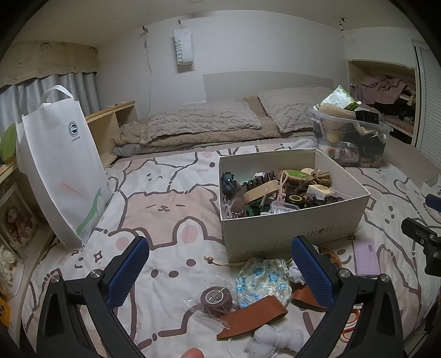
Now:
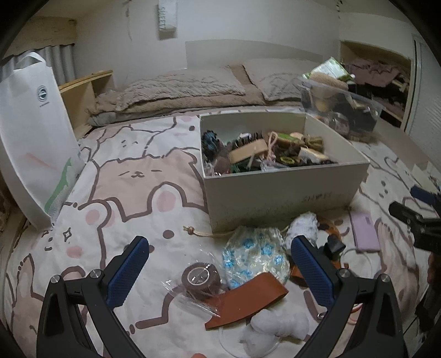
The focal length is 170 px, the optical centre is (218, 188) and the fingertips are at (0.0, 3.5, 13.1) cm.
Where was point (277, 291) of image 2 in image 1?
[278, 310]
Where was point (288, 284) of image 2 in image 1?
[289, 306]
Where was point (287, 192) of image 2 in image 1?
[292, 229]
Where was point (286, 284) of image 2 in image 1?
[288, 306]
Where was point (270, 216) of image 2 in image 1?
[277, 248]
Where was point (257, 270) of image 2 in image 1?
[264, 293]
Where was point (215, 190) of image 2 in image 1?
[231, 229]
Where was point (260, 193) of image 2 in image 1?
[268, 231]
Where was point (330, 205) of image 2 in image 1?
[333, 237]
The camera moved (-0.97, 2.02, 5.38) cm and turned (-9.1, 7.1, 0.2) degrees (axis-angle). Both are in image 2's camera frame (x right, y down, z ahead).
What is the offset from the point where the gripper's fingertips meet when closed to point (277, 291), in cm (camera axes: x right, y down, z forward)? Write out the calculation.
In image 1: (278, 310)
Lens distortion: too large to triangulate
Depth by eye: about 17.3 cm
Right of the camera: about 7.2 cm
Down from the camera: about 12.7 cm
Offset = (right, down, depth) - fingertips = (7.2, 12.7, 17.3) - (0.0, 3.5, 13.1) = (7.2, 9.2, 4.2) cm
Is that point where the fingertips would close? no
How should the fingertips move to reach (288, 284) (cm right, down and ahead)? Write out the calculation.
In image 1: (289, 306)
Lens distortion: too large to triangulate
Depth by eye: about 19.6 cm
Right of the camera: about 9.7 cm
Down from the camera: about 13.5 cm
Offset = (right, down, depth) - fingertips = (9.7, 13.5, 19.6) - (0.0, 3.5, 13.1) = (9.7, 10.0, 6.5) cm
Is that point where the fingertips would close? no
